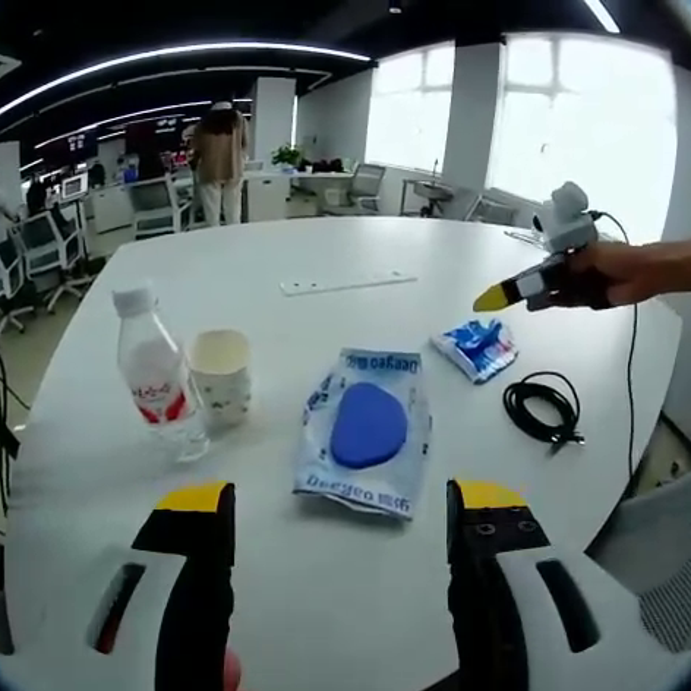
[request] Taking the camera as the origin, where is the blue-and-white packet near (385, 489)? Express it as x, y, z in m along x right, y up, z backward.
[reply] (0.037, -0.121, -0.245)
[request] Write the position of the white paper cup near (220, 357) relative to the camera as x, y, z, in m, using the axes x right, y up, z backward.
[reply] (-0.111, -0.008, -0.268)
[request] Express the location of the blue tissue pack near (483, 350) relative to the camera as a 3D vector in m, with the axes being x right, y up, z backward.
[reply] (0.211, -0.003, -0.427)
